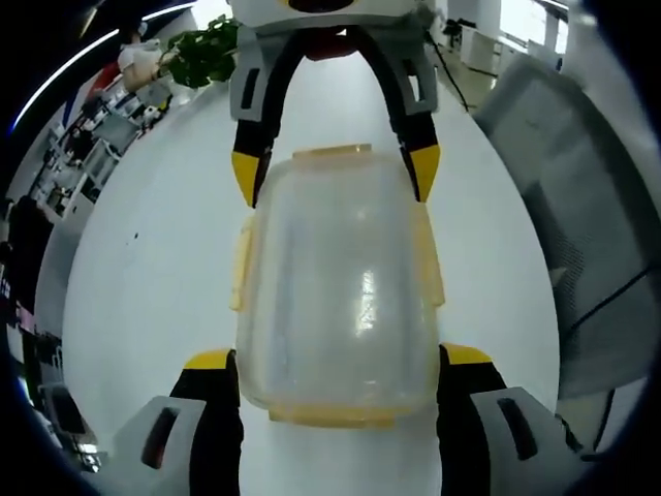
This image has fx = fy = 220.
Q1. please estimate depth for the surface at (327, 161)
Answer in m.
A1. 0.164m

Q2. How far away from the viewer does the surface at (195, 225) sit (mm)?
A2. 246mm

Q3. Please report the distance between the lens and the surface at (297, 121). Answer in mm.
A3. 309mm

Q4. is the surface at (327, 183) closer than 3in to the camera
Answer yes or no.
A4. No

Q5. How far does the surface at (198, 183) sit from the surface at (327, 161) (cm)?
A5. 24.2cm

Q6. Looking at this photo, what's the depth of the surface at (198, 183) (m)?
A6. 0.284m

